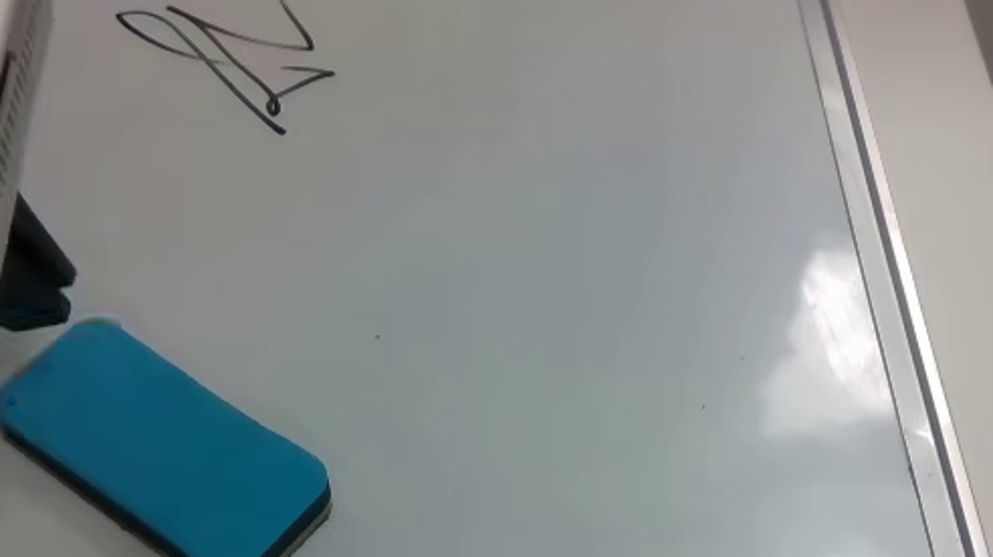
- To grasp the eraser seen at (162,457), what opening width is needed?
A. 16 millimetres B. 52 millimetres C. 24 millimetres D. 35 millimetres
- B
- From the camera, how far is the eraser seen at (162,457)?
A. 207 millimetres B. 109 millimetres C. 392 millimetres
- C
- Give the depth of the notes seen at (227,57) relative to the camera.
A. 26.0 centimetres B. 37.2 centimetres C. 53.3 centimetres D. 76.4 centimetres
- C
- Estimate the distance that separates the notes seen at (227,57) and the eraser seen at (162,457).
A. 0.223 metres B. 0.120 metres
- A
